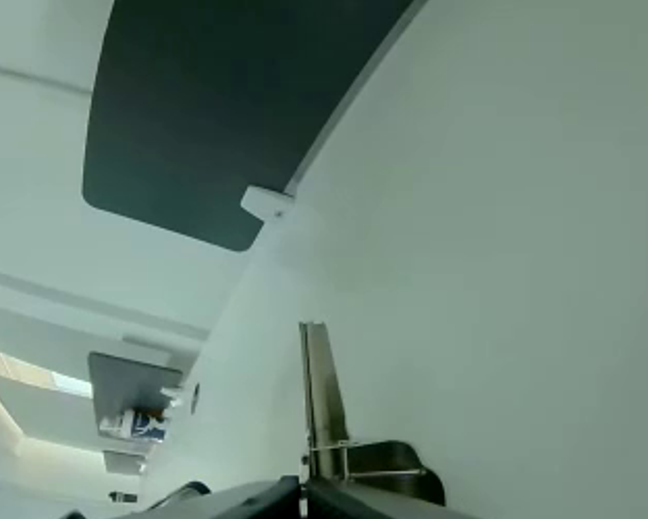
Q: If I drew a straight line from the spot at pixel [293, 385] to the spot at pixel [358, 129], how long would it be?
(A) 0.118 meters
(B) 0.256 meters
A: B
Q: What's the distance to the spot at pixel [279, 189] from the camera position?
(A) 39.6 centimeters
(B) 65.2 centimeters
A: A
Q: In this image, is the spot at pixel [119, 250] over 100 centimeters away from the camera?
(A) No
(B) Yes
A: A
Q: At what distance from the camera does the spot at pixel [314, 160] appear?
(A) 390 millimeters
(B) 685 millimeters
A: A
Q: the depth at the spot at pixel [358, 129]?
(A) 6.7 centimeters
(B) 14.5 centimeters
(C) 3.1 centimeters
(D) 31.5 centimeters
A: D
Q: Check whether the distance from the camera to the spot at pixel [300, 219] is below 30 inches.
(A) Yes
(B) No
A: A
